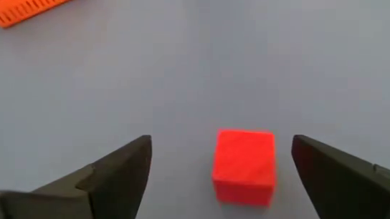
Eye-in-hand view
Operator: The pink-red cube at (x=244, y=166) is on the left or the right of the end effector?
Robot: Right
